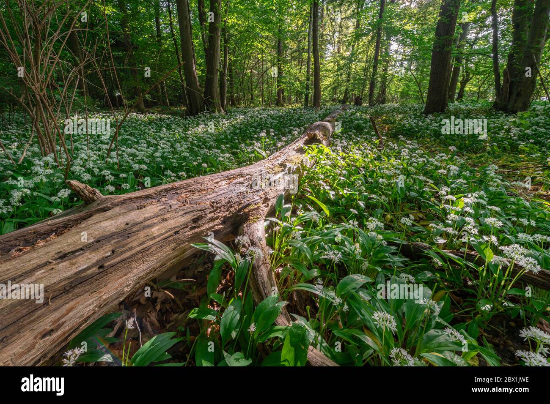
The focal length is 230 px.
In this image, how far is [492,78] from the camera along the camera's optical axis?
15.4 metres

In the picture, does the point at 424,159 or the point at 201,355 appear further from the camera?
the point at 424,159

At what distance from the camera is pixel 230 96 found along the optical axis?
77.8 ft

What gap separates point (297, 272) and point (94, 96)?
23.4 meters

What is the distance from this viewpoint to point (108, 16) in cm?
1180

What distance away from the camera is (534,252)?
196cm

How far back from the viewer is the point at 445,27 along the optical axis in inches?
318

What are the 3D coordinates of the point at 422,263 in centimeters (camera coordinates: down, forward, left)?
(59, 221, -142)

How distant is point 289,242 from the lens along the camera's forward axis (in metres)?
2.05

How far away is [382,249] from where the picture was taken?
84.4 inches

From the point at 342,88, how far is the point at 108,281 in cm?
2732

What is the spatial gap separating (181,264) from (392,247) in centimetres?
195

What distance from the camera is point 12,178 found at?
353 centimetres

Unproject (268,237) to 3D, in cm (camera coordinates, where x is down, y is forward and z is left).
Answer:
(37, 241, 7)

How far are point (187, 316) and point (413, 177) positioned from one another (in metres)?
3.84

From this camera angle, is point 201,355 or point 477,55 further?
point 477,55

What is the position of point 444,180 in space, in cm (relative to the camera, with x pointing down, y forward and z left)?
(-36, 383, -283)

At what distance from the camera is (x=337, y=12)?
77.6ft

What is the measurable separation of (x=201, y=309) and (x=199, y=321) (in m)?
0.16

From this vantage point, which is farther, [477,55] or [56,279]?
[477,55]

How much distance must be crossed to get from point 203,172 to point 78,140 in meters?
4.36
